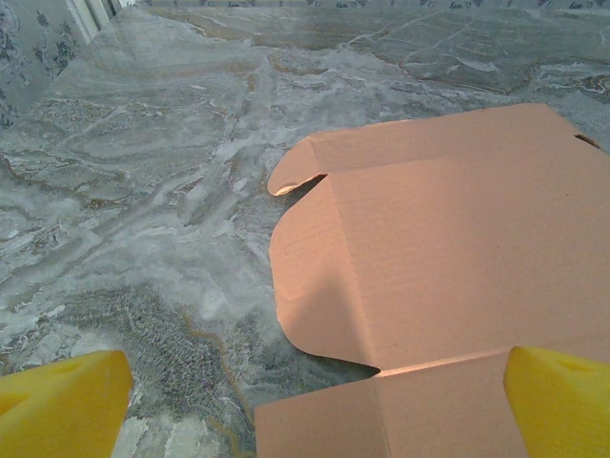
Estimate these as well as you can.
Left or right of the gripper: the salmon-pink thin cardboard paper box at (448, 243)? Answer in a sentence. For the salmon-pink thin cardboard paper box, it's right.
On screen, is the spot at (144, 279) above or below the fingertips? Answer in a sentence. The spot at (144, 279) appears above the fingertips in the picture.
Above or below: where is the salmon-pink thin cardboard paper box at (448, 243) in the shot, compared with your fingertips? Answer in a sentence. The salmon-pink thin cardboard paper box at (448, 243) appears above the fingertips in the shot.
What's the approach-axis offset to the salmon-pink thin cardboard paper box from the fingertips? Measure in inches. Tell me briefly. About 3.1 inches, forward only.
